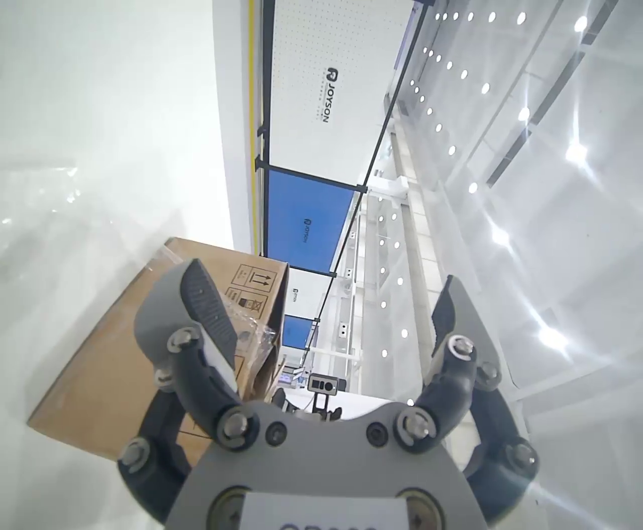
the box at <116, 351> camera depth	8.5 in
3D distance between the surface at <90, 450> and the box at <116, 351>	3.2 in
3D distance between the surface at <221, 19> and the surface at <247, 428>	75.4 in
